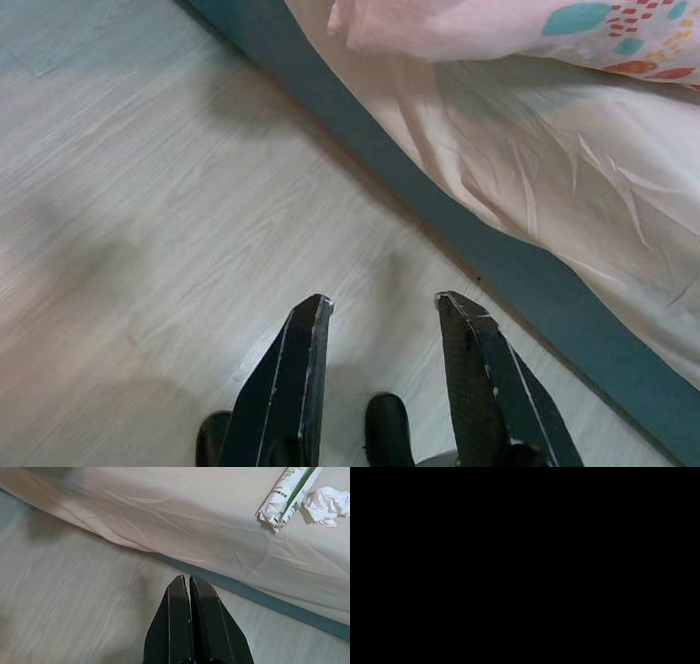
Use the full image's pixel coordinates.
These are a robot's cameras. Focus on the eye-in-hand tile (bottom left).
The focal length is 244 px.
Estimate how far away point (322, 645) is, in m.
0.635
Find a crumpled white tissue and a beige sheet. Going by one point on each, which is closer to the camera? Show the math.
Crumpled white tissue: pixel (328, 504), depth ≈ 26.4 cm
Beige sheet: pixel (171, 475), depth ≈ 30.9 cm
Compare the depths: 26.4 < 30.9
Closer to the camera: crumpled white tissue
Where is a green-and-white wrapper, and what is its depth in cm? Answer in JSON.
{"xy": [297, 477], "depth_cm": 27.8}
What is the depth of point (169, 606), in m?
0.079
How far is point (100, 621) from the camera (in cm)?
68.0
